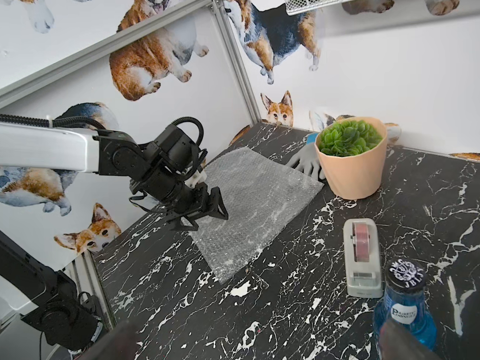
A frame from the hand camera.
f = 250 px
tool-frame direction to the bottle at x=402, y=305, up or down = down
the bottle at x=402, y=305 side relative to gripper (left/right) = right
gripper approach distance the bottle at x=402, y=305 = 8 centimetres
